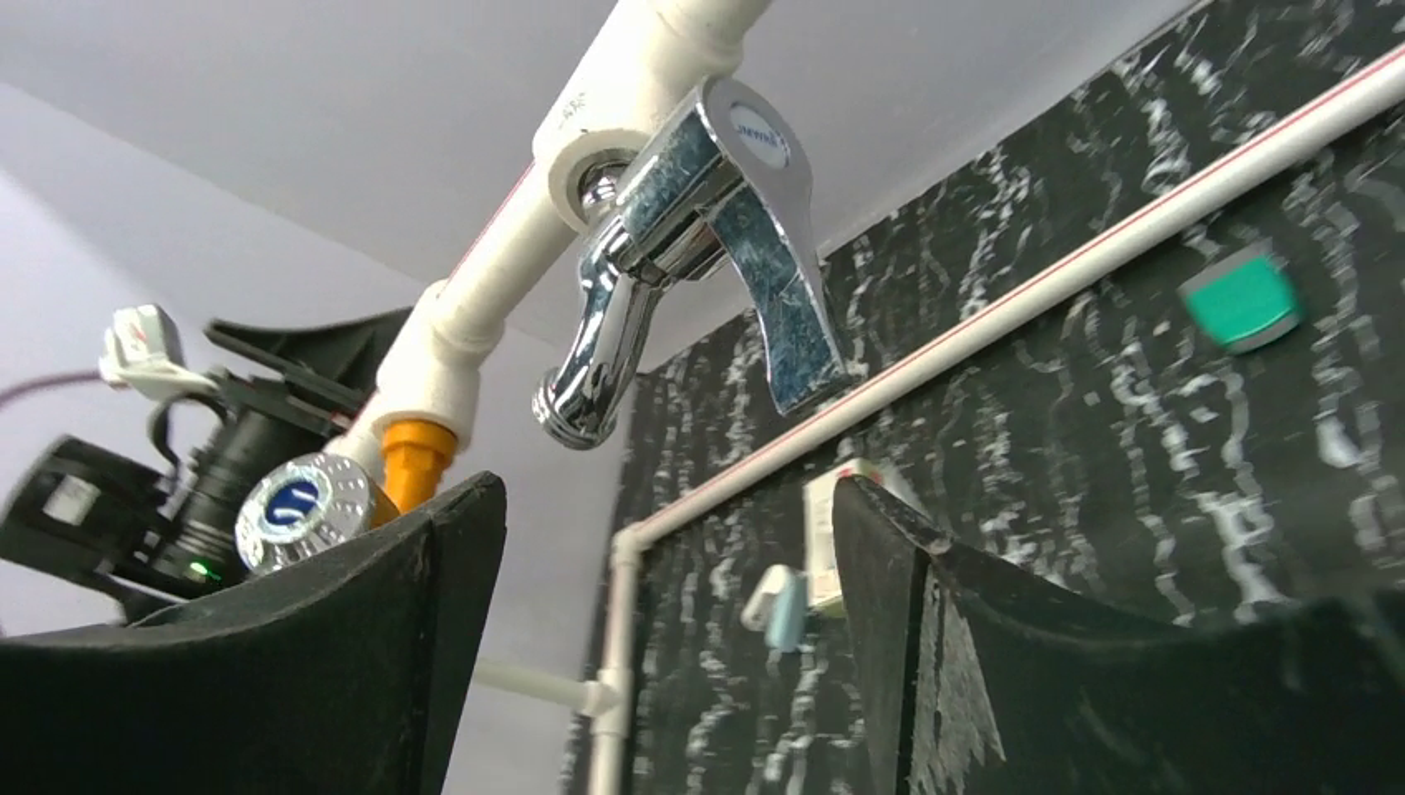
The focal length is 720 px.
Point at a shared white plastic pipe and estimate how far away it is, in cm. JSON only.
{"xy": [1367, 91], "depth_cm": 38.8}
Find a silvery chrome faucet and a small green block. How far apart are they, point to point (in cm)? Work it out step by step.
Silvery chrome faucet: at (704, 206), depth ≈ 13.2 cm
Small green block: at (1241, 302), depth ≈ 39.9 cm
Difference across the image ≈ 30.2 cm
Depth difference = 39.9 − 13.2 = 26.7 cm
Total distance = √(difference across the image² + depth difference²) = √(30.2² + 26.7²) = 40.3 cm
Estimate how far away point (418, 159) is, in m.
0.778
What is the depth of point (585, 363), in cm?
15.0
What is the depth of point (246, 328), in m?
0.417
